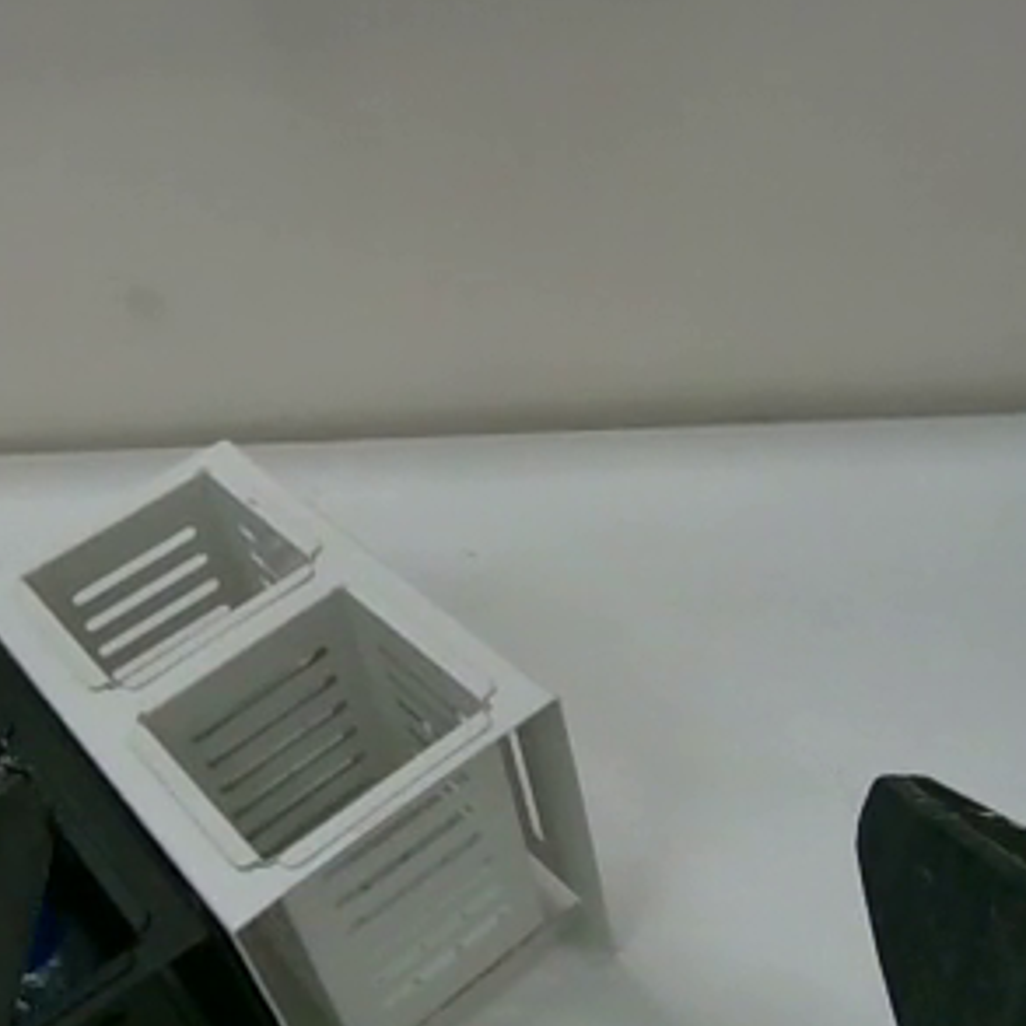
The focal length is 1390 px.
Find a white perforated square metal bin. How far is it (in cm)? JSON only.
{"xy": [250, 660], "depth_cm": 41.7}
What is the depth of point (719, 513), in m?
0.613
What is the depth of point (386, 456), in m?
0.694
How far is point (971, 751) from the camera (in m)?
0.494
